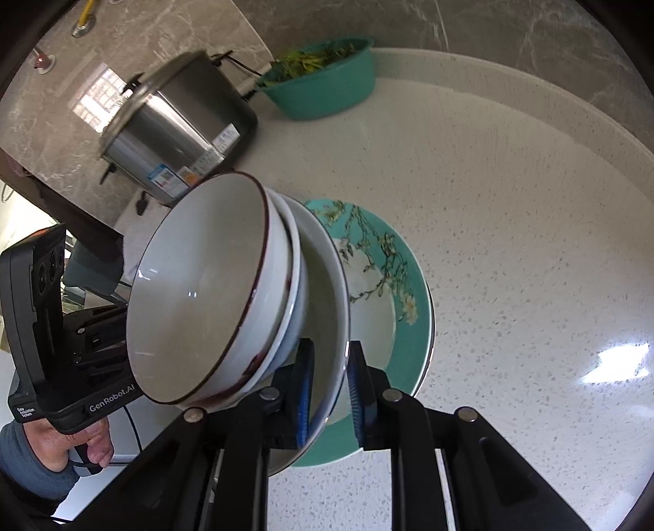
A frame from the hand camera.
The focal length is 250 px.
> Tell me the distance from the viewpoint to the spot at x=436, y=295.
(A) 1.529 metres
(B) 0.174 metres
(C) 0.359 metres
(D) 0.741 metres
(B)
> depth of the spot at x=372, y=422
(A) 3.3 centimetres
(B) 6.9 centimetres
(B)
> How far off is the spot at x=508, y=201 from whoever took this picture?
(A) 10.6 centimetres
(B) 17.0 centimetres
(B)
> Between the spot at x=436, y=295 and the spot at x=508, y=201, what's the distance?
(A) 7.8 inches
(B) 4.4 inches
(B)
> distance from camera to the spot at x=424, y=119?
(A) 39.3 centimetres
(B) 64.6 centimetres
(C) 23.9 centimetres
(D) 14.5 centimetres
(C)
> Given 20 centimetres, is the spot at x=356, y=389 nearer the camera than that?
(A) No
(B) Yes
(B)
